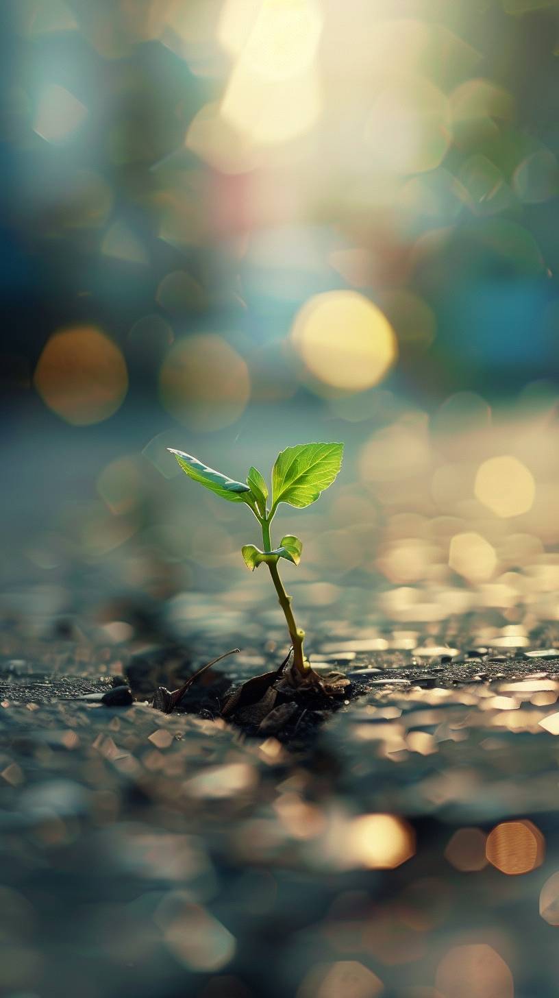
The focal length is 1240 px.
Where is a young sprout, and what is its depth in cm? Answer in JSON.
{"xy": [288, 489], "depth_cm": 38.0}
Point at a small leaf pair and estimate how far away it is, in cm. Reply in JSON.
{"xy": [272, 556], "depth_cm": 36.0}
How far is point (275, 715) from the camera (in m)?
0.362
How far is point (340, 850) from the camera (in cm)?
29.1
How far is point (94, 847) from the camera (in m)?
0.294
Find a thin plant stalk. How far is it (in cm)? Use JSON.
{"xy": [283, 601], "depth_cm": 37.2}
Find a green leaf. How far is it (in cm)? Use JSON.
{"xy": [212, 478], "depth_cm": 36.2}
